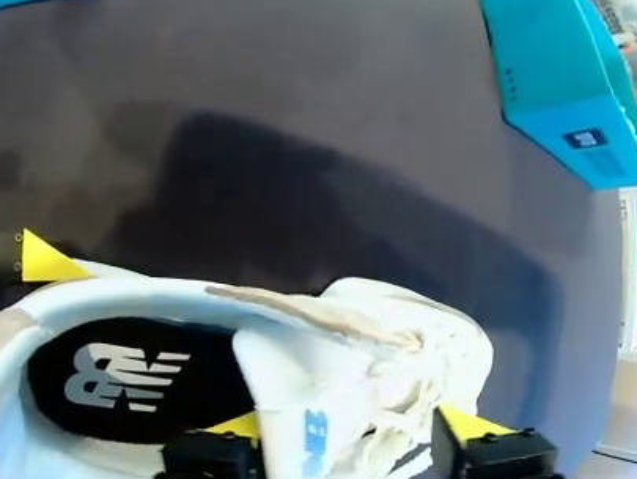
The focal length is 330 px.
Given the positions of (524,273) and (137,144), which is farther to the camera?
(524,273)

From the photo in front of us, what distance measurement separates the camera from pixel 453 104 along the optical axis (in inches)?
11.23

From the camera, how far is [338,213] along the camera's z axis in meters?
0.22

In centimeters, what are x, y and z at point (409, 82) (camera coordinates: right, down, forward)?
(7.5, -14.0, 26.1)

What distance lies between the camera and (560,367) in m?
0.37

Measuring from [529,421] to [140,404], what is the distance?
44.9cm

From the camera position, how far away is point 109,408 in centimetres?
11.1

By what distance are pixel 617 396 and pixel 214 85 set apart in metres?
2.29

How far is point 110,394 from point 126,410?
10 millimetres

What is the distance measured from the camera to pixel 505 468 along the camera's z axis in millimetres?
56

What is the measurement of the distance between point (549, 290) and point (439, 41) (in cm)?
33.6

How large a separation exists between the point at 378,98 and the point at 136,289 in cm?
22.2

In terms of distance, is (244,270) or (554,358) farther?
(554,358)

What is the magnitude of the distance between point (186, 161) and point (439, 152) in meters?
0.20

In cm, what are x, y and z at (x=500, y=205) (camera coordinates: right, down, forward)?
(18.7, -4.0, 30.7)

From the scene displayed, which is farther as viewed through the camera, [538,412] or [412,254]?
[538,412]

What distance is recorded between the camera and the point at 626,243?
41.27 inches

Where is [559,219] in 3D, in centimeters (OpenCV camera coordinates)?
(33.8, -4.0, 38.2)

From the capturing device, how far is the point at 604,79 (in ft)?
0.68

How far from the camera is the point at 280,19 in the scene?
21.0 cm

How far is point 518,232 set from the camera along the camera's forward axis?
32.2cm

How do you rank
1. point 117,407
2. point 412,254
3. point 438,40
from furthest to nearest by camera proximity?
1. point 438,40
2. point 412,254
3. point 117,407

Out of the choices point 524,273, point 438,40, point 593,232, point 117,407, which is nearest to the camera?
point 117,407
